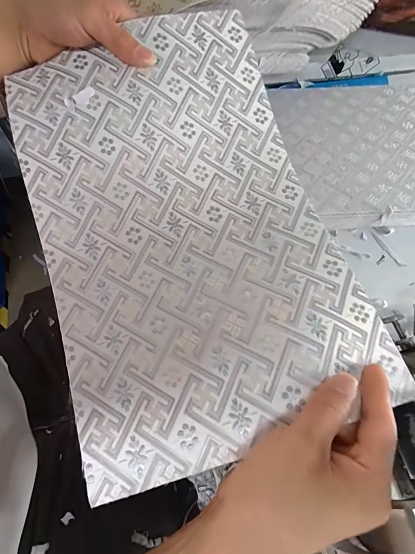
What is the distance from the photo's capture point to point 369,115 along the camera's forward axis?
0.528m

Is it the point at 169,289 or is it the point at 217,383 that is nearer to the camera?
the point at 217,383

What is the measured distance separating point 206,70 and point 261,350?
28.9cm

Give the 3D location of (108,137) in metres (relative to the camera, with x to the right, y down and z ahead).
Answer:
(-0.099, -0.139, 0.294)

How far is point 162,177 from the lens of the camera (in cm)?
30.7

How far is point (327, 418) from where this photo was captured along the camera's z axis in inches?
8.09

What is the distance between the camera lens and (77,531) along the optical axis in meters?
0.403

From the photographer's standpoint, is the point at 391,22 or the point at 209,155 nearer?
the point at 209,155

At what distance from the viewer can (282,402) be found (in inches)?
9.14

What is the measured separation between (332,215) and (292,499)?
1.222 feet

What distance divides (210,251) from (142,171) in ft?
0.351

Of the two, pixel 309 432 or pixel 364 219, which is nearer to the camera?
pixel 309 432

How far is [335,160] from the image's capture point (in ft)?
1.601

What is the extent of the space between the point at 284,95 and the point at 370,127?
0.153 m

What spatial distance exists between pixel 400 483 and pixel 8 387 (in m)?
0.438

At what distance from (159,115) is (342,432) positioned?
322mm

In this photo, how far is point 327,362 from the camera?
0.243m

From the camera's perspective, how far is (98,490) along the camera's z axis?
8.78 inches

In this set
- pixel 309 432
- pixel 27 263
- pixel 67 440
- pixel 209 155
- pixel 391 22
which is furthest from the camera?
pixel 27 263

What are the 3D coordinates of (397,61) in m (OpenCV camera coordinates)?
(0.359, -0.409, 0.593)

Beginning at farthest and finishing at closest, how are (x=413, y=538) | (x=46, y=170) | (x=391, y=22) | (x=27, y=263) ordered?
(x=27, y=263) > (x=391, y=22) > (x=46, y=170) > (x=413, y=538)

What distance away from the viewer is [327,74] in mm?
582

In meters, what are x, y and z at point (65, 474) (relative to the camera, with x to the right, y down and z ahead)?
(-0.205, 0.283, 0.425)
